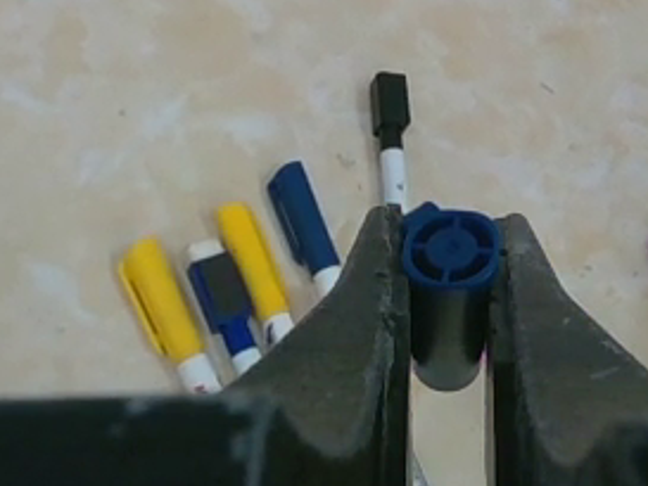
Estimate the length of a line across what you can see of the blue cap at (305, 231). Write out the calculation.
True span ≈ 4.0 cm
Opposite edges: (280, 166), (320, 270)
Span in the image = √((320 - 280)² + (270 - 166)²) = 111 px
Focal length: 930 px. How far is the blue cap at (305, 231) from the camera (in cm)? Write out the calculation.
Depth = focal length × true span / span in the image = 930 × 4.0 / 111 = 33.5 cm
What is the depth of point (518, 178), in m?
0.38
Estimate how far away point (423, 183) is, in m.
0.36
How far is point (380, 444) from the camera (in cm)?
7.8
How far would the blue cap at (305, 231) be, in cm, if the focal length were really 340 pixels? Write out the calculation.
Depth = focal length × true span / span in the image = 340 × 4.0 / 111 = 12.3 cm
